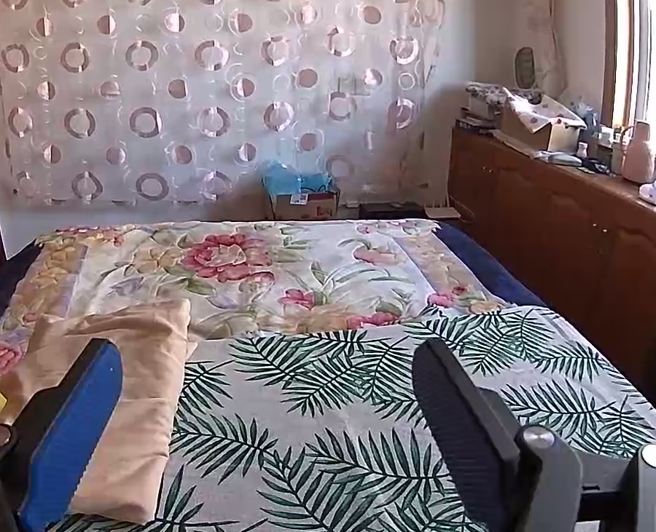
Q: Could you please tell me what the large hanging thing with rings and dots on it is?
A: A patterned curtain
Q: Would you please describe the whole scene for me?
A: This is a bedroom with a bed covered in a floral quilt and a leaf-print sheet, and a folded beige cloth lies on the left. A patterned curtain hangs at the back, and a brown wooden cabinet with various items on top runs along the right by a window. Two dark gripper fingers, one with a blue face, reach in from the bottom of the view.
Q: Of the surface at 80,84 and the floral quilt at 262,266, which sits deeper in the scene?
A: surface at 80,84
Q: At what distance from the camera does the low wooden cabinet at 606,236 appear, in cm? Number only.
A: 137
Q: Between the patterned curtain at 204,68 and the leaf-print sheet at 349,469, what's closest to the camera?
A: leaf-print sheet
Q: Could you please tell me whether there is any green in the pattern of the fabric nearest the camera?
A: Yes, there is.
